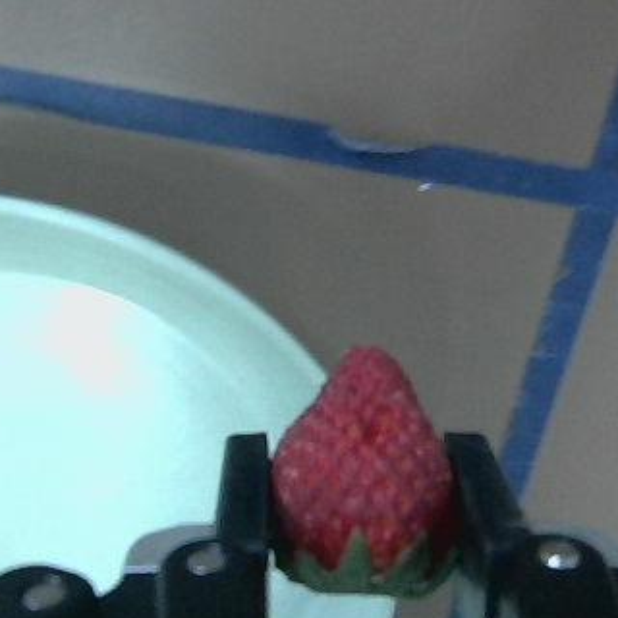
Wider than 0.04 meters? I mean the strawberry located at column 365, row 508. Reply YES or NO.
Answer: NO
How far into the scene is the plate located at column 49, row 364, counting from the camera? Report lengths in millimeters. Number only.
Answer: 226
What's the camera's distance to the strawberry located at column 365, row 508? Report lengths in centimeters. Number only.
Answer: 13.3
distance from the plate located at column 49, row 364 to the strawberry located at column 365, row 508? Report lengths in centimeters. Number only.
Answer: 11.8
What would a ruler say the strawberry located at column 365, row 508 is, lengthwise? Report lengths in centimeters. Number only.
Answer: 3.9
